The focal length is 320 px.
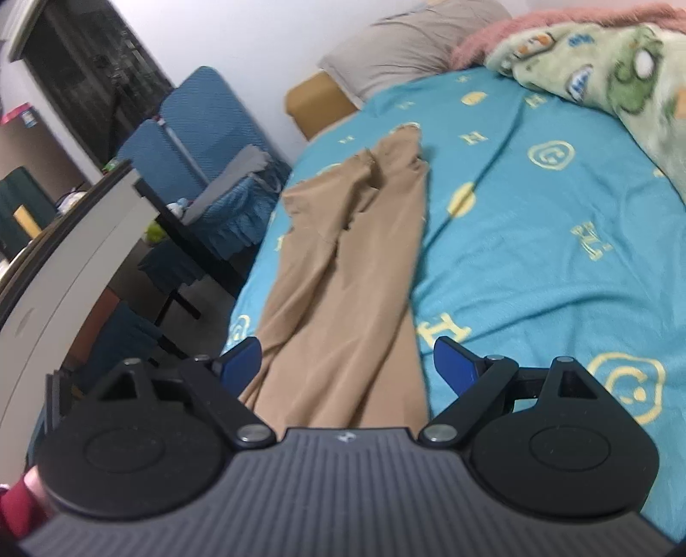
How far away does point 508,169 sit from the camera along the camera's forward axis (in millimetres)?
417

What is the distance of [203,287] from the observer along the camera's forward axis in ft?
5.535

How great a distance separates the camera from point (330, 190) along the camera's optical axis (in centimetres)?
52.1

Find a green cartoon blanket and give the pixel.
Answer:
[600, 73]

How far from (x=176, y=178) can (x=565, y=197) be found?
1.609 m

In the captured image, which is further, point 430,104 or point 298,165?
point 298,165

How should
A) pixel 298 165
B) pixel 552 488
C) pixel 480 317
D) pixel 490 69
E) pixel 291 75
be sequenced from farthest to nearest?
pixel 291 75 > pixel 298 165 > pixel 490 69 > pixel 480 317 > pixel 552 488

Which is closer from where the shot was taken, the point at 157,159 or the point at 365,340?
the point at 365,340

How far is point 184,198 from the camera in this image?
139.8 cm

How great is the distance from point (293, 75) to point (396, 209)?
3.431 feet

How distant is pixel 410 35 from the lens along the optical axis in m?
0.835

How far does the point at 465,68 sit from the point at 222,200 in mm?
942

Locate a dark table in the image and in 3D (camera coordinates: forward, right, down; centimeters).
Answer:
[86,240], at (56.5, -62.2, -6.2)

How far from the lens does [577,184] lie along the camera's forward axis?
1.095 ft

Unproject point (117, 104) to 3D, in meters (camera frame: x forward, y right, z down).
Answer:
(1.264, -1.298, -0.915)

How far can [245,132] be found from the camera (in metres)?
1.280

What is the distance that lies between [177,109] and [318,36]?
71.8cm

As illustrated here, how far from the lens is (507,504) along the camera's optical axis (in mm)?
36

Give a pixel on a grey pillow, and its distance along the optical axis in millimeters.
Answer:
(407, 47), 852 millimeters

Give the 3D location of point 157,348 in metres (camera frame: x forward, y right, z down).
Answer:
(1.349, -0.950, 0.408)
